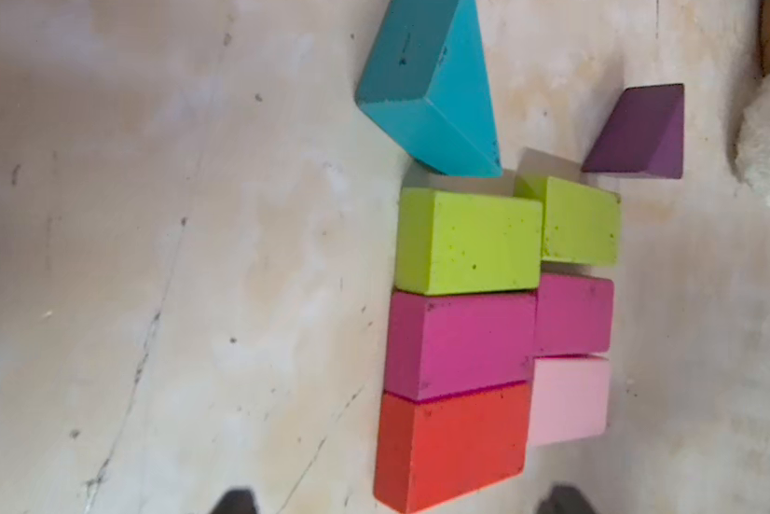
If the red block near [452, 448] and the purple triangle are sorted by x with reverse=False, which ends up last, the red block near [452, 448] or the purple triangle?
Answer: The purple triangle
To approach the red block near [452, 448] from the side away from the purple triangle, do I come in from the left or right, in the camera view?
Answer: Left
If a banner gradually covered the image from the bottom up, which of the purple triangle or the red block near [452, 448] would be hidden first?
Answer: The red block
With pixel rows counted downward from the top edge, which has the smaller row number, the purple triangle or the red block near [452, 448]?
Answer: The purple triangle
